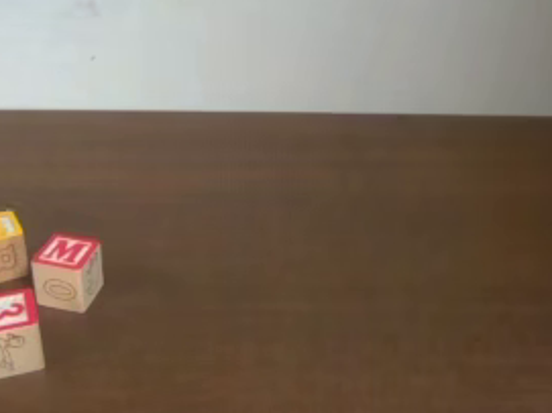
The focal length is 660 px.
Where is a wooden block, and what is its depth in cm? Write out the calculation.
Position in the image: (68, 259)
Edge pixels: (68, 234), (68, 308)
Apparent size = 308 - 234 = 74 px
Actual size ≈ 4.2 cm
Depth = focal length * actual size / apparent size = 660 * 4.2 / 74 = 37.5 cm
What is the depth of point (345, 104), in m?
0.628
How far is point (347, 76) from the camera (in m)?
0.613
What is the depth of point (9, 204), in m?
0.480
